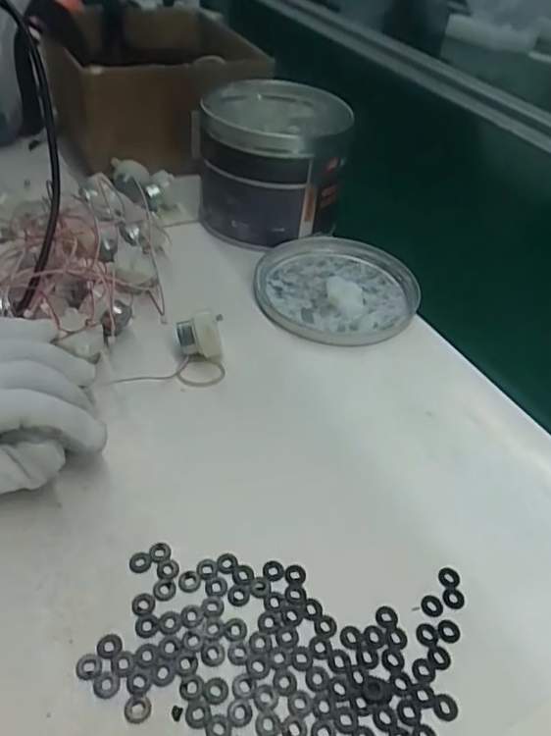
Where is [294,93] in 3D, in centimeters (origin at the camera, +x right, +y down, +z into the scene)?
(1.7, -24.7, 52.0)

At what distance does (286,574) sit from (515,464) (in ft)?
0.513

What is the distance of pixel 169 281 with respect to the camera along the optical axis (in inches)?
19.92

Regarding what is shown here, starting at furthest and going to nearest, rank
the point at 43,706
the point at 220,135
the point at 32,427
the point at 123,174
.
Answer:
the point at 123,174 → the point at 220,135 → the point at 32,427 → the point at 43,706

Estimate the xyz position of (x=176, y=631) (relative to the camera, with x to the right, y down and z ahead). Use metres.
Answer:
(-0.045, 0.120, 0.263)

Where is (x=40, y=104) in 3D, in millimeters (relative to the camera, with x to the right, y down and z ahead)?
(-225, -252, 552)

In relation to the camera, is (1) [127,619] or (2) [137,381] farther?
(2) [137,381]

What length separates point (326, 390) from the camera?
38.7 centimetres

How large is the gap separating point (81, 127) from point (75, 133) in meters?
0.024

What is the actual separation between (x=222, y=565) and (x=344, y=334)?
8.08 inches

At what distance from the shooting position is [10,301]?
0.374 metres

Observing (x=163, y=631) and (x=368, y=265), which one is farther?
(x=368, y=265)

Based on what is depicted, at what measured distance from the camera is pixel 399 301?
1.549 ft

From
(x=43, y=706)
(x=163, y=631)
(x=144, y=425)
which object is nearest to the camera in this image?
(x=43, y=706)

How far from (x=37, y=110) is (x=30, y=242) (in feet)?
0.872

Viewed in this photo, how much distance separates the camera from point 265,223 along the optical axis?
1.609ft

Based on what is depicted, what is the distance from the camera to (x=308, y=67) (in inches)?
25.30

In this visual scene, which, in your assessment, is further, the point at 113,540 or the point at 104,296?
the point at 104,296

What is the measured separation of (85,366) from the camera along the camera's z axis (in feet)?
1.125

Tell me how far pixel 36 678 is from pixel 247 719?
90mm

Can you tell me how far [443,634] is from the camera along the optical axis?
27.4 cm

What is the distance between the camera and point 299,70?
25.05 inches

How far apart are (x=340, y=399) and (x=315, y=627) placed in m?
0.153
